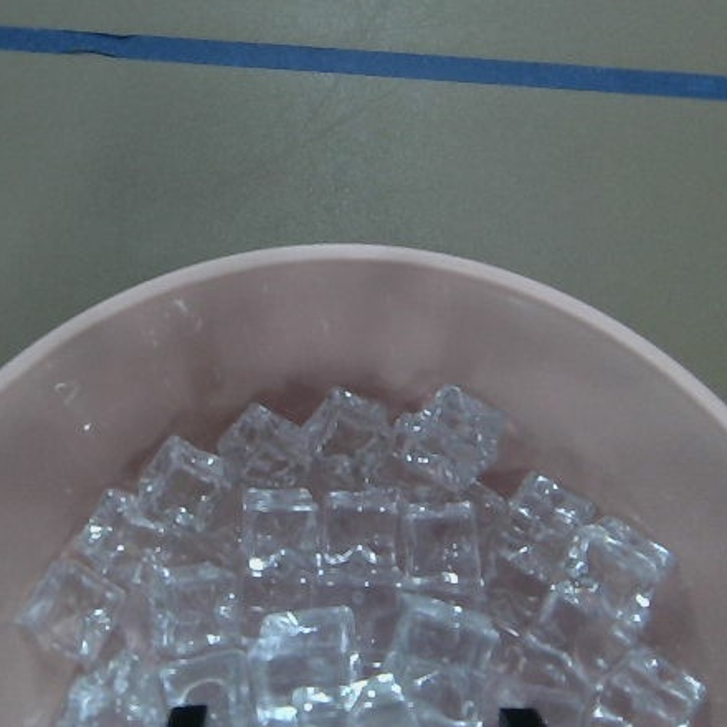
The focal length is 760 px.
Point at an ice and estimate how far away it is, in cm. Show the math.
Pixel: (71, 610)
Edge pixels: (35, 590), (110, 635)
Apparent size = √((110 − 35)² + (635 − 590)²) = 87 px
True size ≈ 2.3 cm
Depth = focal length × true size ÷ apparent size = 760 × 2.3 ÷ 87 = 20.1 cm
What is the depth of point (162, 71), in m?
0.276
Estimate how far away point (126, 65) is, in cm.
27.7
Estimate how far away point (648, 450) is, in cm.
17.1
